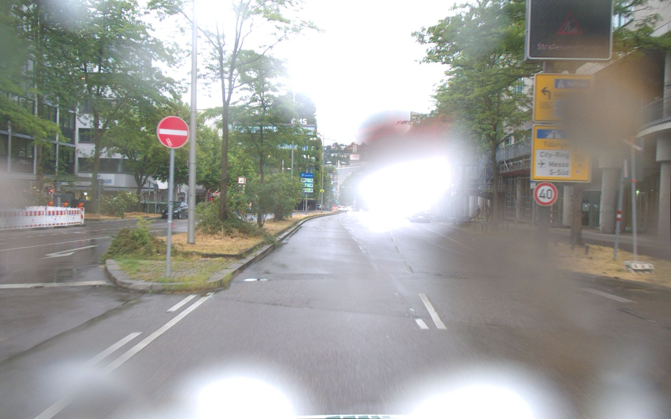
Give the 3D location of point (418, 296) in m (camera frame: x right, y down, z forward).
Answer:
(1.39, 1.54, 10.12)

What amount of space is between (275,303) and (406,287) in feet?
9.32

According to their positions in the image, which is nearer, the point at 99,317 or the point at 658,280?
the point at 99,317

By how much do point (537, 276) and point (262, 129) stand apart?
69.7ft

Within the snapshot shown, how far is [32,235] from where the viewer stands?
3035cm

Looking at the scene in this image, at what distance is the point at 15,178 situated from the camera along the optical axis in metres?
42.0

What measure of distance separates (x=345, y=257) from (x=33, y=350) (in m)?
12.1

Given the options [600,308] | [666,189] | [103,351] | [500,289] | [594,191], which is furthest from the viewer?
[594,191]

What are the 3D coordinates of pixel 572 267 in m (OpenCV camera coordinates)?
(5.60, 1.41, 13.64)

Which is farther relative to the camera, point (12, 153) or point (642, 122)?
point (12, 153)

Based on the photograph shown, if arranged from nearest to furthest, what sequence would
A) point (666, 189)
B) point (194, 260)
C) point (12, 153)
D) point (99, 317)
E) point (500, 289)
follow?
point (99, 317) < point (500, 289) < point (194, 260) < point (666, 189) < point (12, 153)

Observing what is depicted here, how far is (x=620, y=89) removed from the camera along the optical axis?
32674mm

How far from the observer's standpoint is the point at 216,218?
860 inches

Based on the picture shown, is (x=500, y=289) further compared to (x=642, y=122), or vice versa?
(x=642, y=122)

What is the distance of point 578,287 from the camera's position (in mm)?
11097

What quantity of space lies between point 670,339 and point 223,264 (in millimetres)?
9786

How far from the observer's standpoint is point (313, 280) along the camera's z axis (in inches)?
489

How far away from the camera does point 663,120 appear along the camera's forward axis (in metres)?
24.7

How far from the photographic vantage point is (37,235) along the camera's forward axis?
30655mm

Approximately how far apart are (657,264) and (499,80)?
962cm

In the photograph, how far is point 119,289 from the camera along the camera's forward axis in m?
10.7

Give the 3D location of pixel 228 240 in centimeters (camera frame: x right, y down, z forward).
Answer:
(-407, 117, 2041)

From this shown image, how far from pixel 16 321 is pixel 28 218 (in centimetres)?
2552
